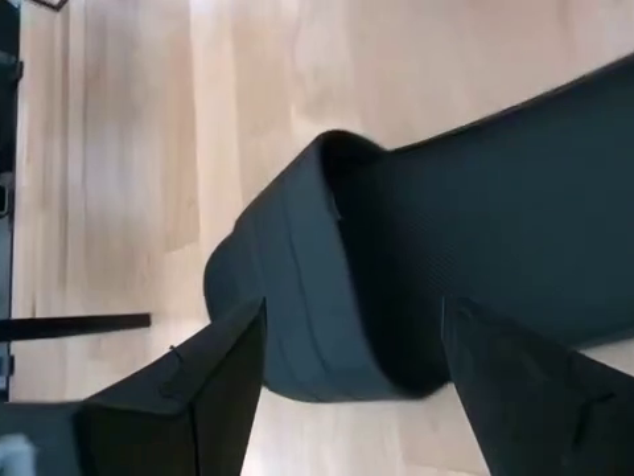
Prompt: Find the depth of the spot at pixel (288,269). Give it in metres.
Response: ~0.174 metres.

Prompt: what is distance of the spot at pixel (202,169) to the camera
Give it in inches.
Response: ~12.1 inches.

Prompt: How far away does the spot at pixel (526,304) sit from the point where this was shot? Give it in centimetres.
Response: ~13.9 centimetres.

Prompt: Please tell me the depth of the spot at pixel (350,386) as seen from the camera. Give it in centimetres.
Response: ~16.1 centimetres.

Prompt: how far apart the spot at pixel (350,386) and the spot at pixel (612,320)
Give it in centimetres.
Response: ~8.9 centimetres.

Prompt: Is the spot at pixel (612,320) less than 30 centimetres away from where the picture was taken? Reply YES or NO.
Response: YES.

